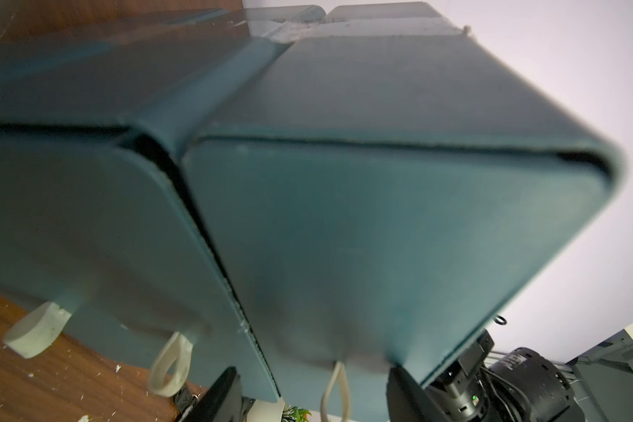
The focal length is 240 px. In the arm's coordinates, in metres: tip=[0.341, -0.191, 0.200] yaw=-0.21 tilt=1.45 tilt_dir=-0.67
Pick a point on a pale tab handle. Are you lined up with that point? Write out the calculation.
Pale tab handle: at (31, 336)
Spot straight below the gripper: (313, 371)
Gap right in the picture ≈ -0.002 m
Gap up in the picture ≈ -0.010 m (measured parallel to the ground, though from here the point appears above the landing spot)
Picture right, in the arm's axes = (cos(yaw), sin(yaw)) = (cos(-0.21), sin(-0.21)) = (0.978, -0.208)
Picture up, in the arm's axes = (-sin(yaw), cos(yaw)) = (0.208, 0.978)
Move = gap right * picture right + gap up * picture up = -0.002 * (0.978, -0.208) + (-0.010) * (0.208, 0.978) = (-0.004, -0.009) m
Target = tip + move = (0.341, -0.191) + (-0.004, -0.009) = (0.337, -0.200) m
Length of the move = sqrt((-0.004)^2 + (-0.009)^2) = 0.010 m
Lined up (within 0.02 m)? 0.010 < 0.02, so yes
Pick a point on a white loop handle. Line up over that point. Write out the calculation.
White loop handle: at (177, 351)
Spot straight below the gripper: (313, 371)
Gap right in the picture ≈ 0.001 m
Gap up in the picture ≈ -0.011 m (measured parallel to the ground, though from here the point appears above the landing spot)
Picture right, in the arm's axes = (cos(yaw), sin(yaw)) = (cos(-0.21), sin(-0.21)) = (0.978, -0.208)
Picture up, in the arm's axes = (-sin(yaw), cos(yaw)) = (0.208, 0.978)
Move = gap right * picture right + gap up * picture up = 0.001 * (0.978, -0.208) + (-0.011) * (0.208, 0.978) = (-0.001, -0.011) m
Target = tip + move = (0.341, -0.191) + (-0.001, -0.011) = (0.340, -0.202) m
Length of the move = sqrt((-0.001)^2 + (-0.011)^2) = 0.011 m
Lined up to begin with (within 0.02 m)? 0.011 < 0.02, so yes
